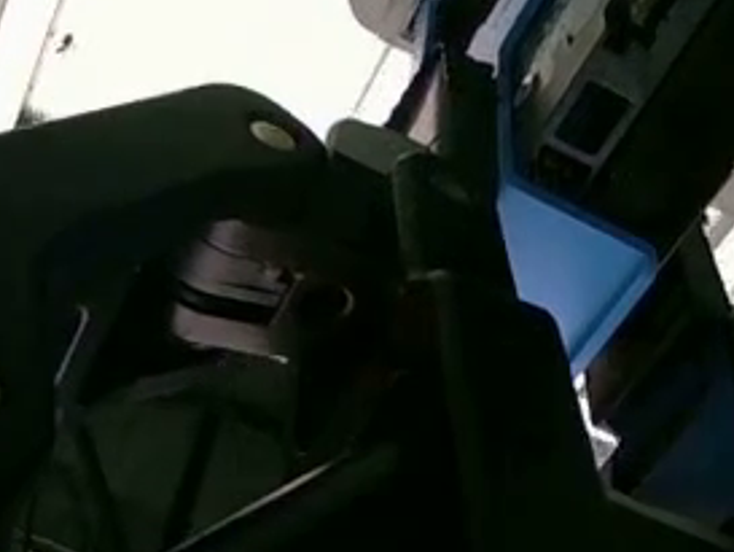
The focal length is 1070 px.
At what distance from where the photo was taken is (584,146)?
0.117m

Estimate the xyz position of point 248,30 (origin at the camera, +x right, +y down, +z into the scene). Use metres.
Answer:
(-0.033, -0.069, 0.303)

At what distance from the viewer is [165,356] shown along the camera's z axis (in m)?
0.104

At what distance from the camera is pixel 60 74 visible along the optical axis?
318 mm

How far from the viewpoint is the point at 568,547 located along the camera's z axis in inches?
2.86

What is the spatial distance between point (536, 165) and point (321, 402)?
3.6cm

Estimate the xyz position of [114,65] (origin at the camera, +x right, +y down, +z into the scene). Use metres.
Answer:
(-0.072, -0.061, 0.314)

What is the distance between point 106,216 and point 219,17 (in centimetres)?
22.5

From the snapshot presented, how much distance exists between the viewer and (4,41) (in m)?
0.313

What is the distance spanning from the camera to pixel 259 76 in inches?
12.24

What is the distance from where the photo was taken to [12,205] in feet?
0.280

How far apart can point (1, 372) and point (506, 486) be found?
0.035m

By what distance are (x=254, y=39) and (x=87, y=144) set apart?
217 mm

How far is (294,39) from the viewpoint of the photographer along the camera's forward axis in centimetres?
30.3

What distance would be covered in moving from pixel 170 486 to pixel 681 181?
1.299 m

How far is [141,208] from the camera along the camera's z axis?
92 millimetres

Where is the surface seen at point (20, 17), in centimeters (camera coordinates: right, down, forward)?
(-9.7, -7.3, 30.9)

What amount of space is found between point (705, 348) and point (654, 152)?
0.95 inches
